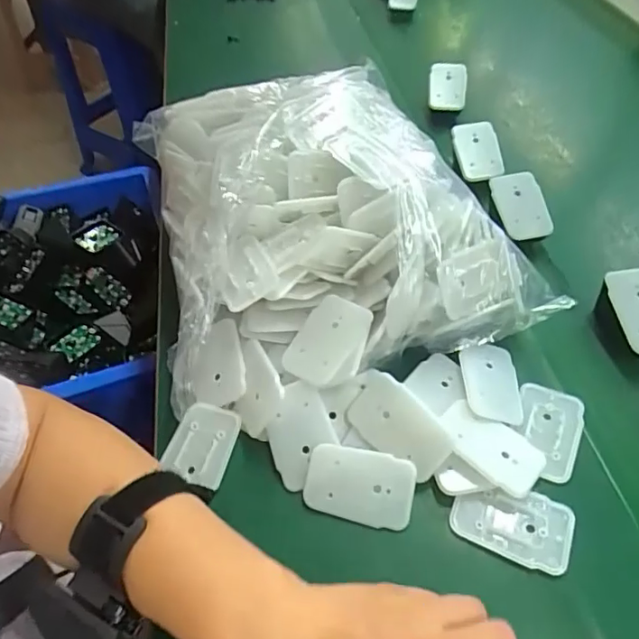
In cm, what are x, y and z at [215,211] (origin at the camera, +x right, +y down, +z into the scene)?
(-8.0, -8.2, 40.7)

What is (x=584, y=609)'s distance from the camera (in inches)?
11.77

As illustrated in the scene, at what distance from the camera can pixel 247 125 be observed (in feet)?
1.41

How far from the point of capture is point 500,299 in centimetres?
38.7

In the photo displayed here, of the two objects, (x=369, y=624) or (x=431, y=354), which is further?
(x=431, y=354)

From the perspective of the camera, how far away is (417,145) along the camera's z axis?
42.0 cm

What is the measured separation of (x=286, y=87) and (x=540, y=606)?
0.42 metres

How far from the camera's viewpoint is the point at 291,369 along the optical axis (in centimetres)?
38.0

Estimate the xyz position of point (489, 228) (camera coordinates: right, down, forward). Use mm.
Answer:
(125, -67, 392)

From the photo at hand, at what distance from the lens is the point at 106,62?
3.958 feet

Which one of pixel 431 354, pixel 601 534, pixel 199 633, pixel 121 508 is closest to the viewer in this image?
pixel 199 633

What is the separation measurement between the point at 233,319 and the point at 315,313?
2.54 inches

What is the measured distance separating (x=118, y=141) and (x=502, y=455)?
1305 millimetres

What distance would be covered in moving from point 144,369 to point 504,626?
0.42m

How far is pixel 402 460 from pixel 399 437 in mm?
15

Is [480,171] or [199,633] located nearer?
[199,633]

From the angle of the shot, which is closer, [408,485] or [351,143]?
[408,485]

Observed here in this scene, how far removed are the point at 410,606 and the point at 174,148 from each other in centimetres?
38.8

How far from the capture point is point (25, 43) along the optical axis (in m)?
1.65

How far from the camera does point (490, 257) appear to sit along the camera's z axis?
380mm

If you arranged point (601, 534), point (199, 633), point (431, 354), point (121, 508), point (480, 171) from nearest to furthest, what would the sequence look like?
point (199, 633)
point (121, 508)
point (601, 534)
point (431, 354)
point (480, 171)

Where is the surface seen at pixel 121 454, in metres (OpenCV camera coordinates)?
(-0.118, 0.080, 0.318)

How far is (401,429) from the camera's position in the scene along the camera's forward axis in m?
0.35
